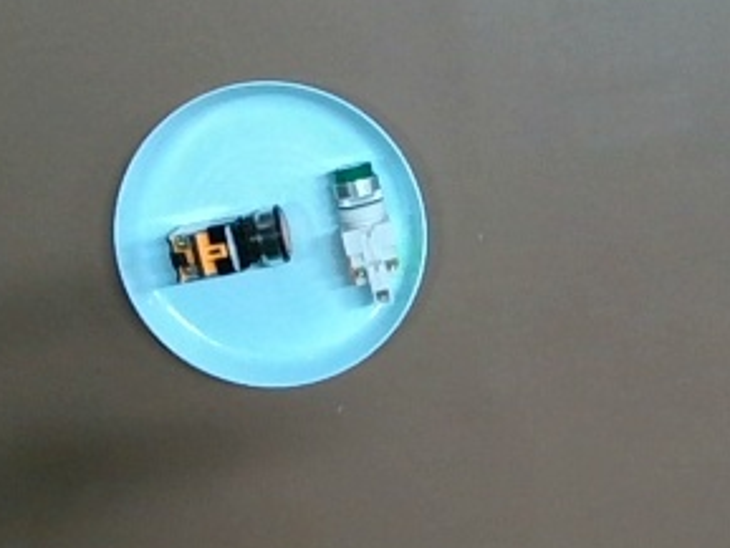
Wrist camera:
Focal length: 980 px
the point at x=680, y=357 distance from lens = 615 mm
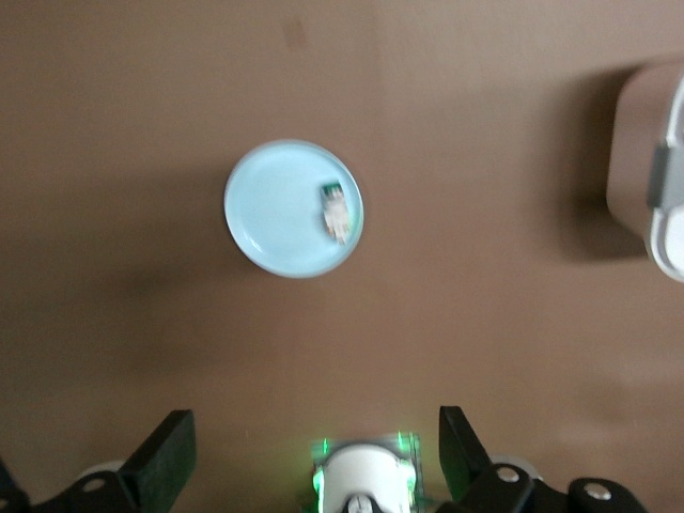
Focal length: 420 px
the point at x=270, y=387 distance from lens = 689 mm
